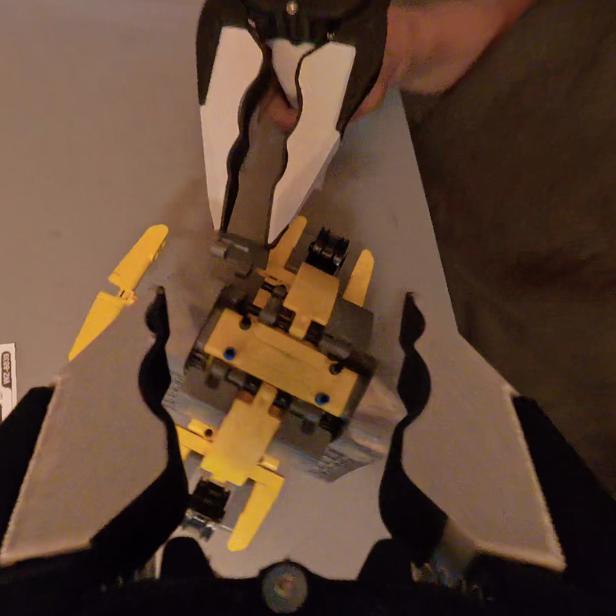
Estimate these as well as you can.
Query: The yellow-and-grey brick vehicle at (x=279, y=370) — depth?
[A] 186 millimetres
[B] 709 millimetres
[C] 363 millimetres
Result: A
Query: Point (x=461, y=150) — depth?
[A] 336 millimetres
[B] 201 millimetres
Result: A
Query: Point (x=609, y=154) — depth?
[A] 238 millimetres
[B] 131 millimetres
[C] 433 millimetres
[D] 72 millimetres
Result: A
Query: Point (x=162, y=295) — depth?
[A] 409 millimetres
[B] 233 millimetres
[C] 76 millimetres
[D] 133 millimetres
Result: D
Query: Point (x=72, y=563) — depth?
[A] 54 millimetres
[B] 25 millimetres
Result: A
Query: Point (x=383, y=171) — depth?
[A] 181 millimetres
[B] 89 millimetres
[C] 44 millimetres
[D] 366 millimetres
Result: D
